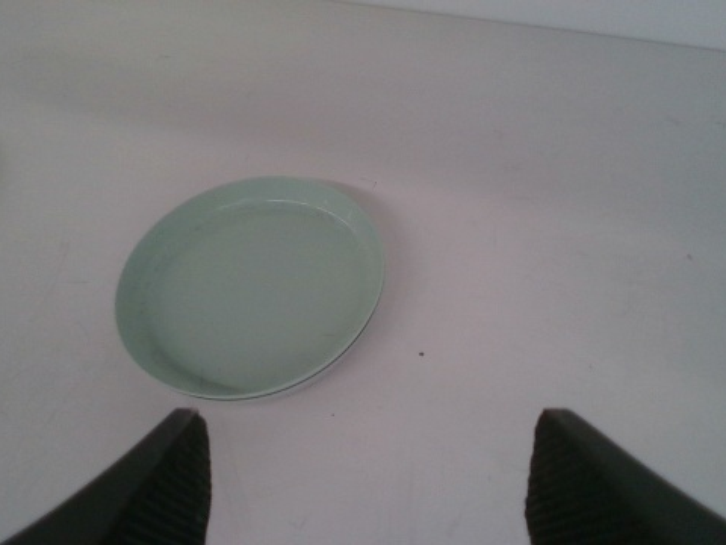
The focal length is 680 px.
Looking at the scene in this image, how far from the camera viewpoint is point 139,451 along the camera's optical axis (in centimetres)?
9.6

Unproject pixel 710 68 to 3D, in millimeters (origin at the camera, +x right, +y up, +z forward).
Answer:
(282, 166, 572)

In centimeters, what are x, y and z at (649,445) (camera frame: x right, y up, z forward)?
(16.2, -9.8, 39.7)

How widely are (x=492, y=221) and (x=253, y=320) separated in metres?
0.19

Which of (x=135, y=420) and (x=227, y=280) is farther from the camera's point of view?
(x=227, y=280)

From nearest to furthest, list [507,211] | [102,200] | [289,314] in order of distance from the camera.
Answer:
[289,314]
[507,211]
[102,200]

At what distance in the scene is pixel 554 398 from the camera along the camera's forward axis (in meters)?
0.42

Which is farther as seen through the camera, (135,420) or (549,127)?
(549,127)

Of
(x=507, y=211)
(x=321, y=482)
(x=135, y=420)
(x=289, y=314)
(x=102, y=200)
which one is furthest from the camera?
(x=102, y=200)

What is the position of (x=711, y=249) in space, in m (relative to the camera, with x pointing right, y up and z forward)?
(0.232, 0.016, 0.469)

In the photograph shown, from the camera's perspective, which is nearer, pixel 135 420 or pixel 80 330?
pixel 135 420

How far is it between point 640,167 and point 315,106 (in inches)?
10.57

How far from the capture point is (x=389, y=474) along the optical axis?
402 millimetres

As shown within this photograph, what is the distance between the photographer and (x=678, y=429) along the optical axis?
40.1 cm

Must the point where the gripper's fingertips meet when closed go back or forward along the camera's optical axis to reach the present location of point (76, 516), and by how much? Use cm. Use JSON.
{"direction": "back", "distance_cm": 3.9}

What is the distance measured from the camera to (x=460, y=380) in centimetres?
43.3

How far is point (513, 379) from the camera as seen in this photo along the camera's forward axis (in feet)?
1.41

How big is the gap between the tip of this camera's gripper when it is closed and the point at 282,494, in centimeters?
30.2

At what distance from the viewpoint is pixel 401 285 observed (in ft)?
1.57

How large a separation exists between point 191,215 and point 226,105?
0.14 meters

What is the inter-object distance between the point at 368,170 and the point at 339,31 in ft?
0.62

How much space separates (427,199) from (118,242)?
24.0 centimetres

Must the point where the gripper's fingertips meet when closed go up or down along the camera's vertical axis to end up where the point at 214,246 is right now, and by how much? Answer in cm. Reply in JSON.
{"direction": "up", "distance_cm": 5.1}

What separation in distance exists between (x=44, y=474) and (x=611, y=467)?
0.41 metres

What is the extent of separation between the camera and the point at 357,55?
634mm

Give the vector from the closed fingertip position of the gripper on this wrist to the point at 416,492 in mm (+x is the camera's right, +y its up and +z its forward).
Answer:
(29, -94, 274)

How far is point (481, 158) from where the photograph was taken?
543 mm
